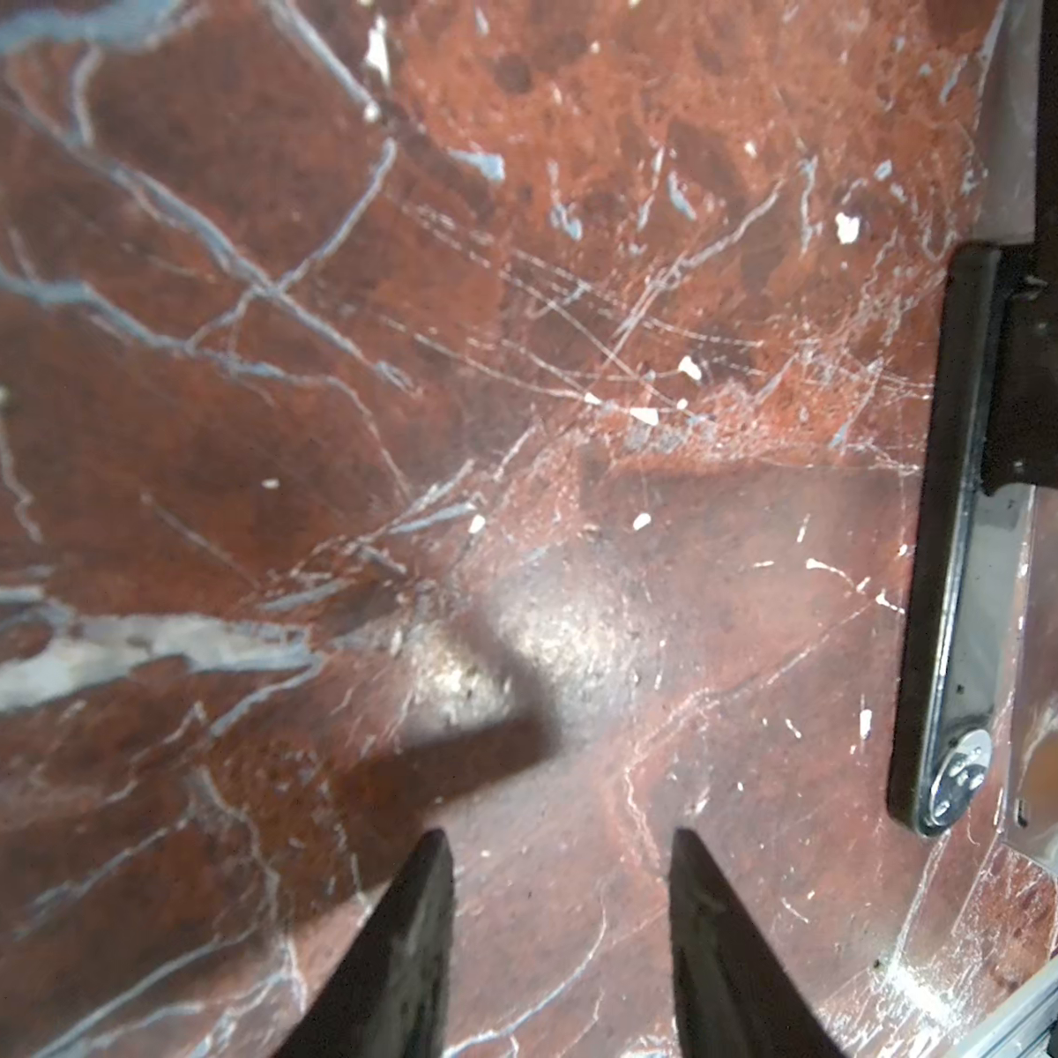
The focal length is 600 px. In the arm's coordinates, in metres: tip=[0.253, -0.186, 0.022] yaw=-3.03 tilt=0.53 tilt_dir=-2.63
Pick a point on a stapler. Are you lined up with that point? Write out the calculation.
Stapler: at (947, 597)
Going straight down, the gripper lands at: (512, 807)
Gap right in the picture ≈ 0.113 m
Gap up in the picture ≈ 0.020 m
Picture right, in the arm's axes = (cos(yaw), sin(yaw)) = (cos(-3.03), sin(-3.03)) = (-0.994, -0.111)
Picture up, in the arm's axes = (-sin(yaw), cos(yaw)) = (0.111, -0.994)
Move = gap right × picture right + gap up × picture up = 0.113 × (-0.994, -0.111) + 0.020 × (0.111, -0.994) = (-0.110, -0.032) m
Goal = tip + move = (0.253, -0.186) + (-0.110, -0.032) = (0.143, -0.218) m
Distance to move = √((-0.110)² + (-0.032)²) = 0.115 m
Lined up (within 0.02 m)? 0.115 ≥ 0.02, so no
